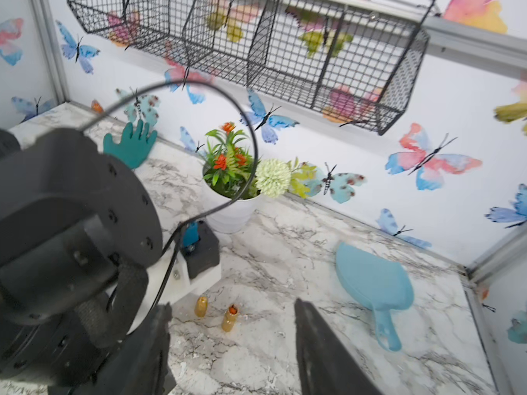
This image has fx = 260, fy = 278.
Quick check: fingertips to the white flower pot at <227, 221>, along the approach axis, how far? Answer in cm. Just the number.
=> 34.4
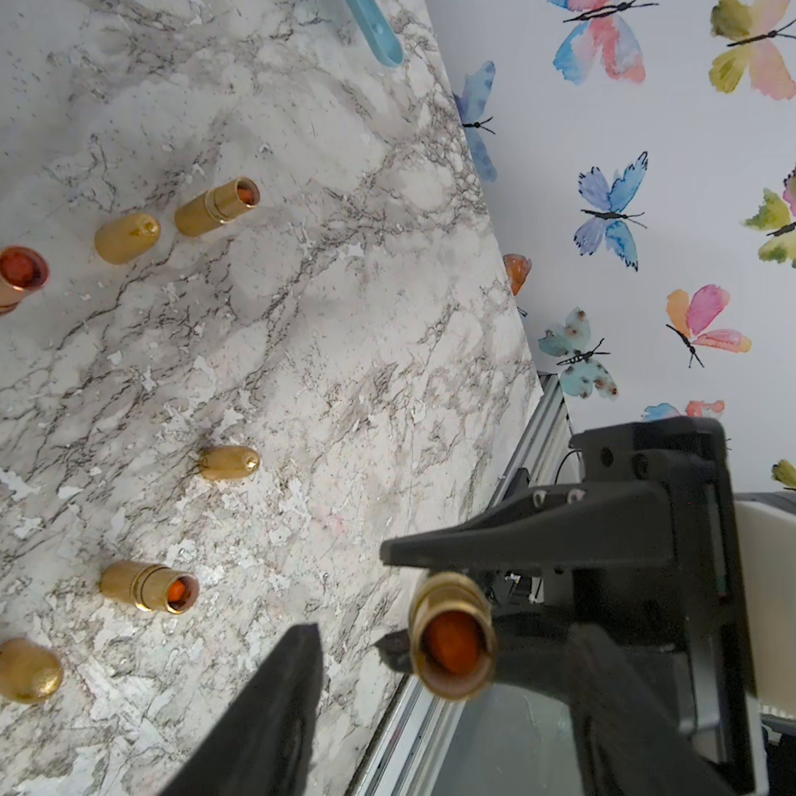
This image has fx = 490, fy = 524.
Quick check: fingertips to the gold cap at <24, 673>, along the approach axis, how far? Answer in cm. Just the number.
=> 5.8
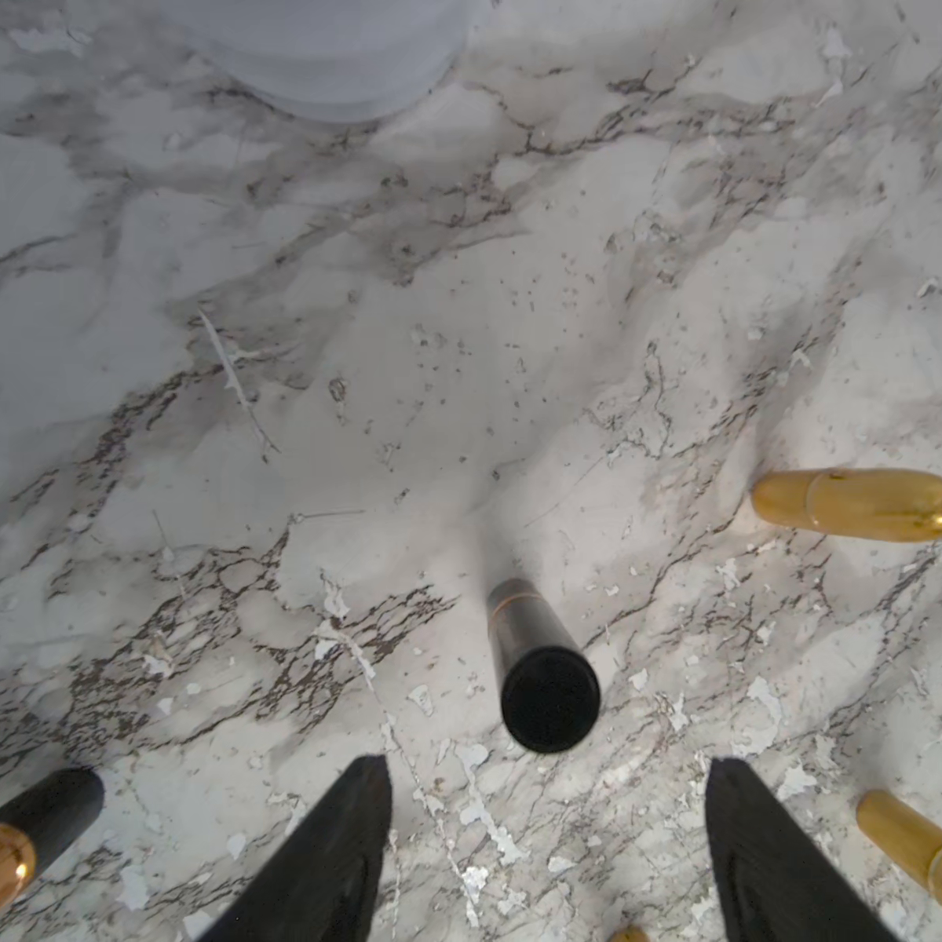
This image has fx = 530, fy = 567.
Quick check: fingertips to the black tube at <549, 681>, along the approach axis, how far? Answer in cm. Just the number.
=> 1.2
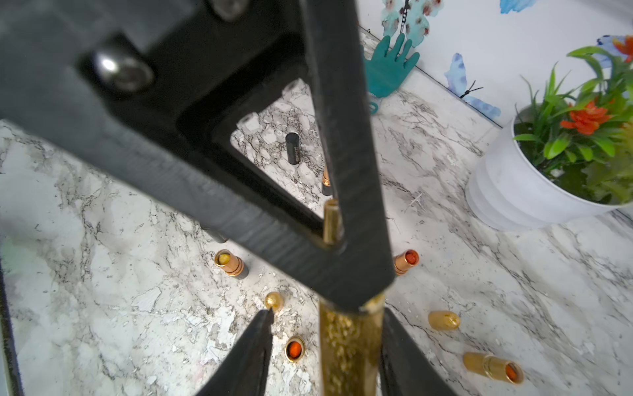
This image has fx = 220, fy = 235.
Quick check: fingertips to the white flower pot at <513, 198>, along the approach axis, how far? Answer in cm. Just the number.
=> 16.3
